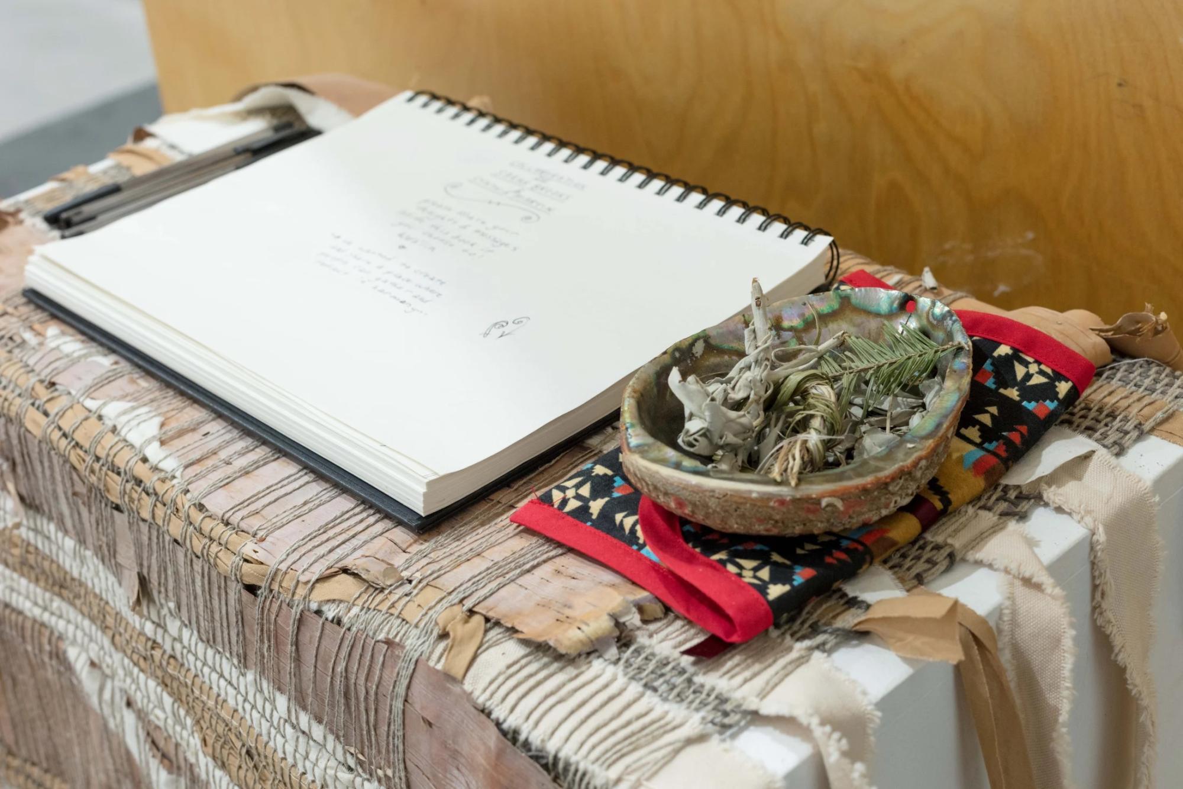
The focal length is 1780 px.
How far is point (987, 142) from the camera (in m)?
0.93
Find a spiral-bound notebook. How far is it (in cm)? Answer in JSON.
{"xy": [422, 294], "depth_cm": 83.7}
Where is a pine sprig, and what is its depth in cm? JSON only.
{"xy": [882, 364], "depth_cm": 68.5}
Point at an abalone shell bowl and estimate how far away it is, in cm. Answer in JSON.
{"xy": [818, 487], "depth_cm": 64.5}
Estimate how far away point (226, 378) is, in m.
0.80
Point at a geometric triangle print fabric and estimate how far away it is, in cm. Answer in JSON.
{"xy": [823, 559], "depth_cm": 66.8}
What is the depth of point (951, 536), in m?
0.70
